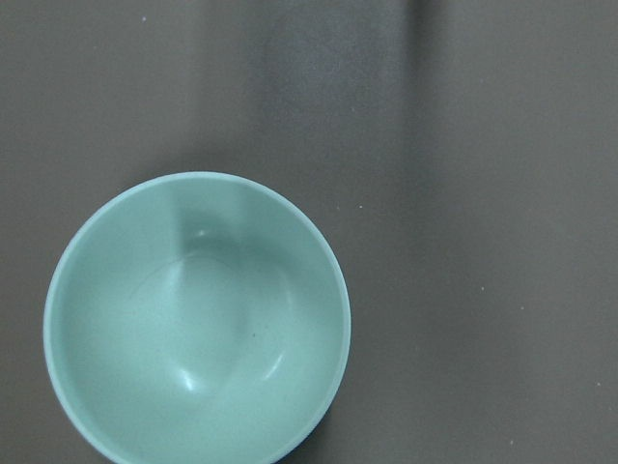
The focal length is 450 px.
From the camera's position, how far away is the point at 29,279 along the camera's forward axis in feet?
0.831

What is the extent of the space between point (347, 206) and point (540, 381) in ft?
0.478

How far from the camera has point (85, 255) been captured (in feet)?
0.673

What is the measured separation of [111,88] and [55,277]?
12.5 cm

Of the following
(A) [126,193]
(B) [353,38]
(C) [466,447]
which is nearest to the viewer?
(A) [126,193]

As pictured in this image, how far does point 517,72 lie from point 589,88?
4.4cm

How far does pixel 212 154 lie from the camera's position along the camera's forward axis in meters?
0.261

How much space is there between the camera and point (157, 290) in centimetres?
24.3

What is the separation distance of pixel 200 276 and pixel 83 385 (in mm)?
76

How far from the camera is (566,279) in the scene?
255 millimetres

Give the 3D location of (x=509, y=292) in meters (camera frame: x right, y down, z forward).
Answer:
(0.113, 0.035, 0.254)

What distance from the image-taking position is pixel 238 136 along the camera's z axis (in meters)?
0.263

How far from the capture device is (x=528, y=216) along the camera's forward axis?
25.9cm

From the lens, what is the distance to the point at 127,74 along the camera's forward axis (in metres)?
0.266

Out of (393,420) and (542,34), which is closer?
(393,420)

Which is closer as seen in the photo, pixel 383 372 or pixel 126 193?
pixel 126 193

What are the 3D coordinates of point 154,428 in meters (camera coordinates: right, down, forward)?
(-0.075, 0.095, 0.215)

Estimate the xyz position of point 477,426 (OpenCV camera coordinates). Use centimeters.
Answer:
(9.3, 10.8, 24.7)

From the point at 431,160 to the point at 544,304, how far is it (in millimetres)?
104

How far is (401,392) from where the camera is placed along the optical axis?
0.815ft

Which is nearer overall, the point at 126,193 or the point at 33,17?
the point at 126,193

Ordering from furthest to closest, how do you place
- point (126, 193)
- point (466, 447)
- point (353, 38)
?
point (353, 38) > point (466, 447) > point (126, 193)

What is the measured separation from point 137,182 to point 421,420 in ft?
0.689
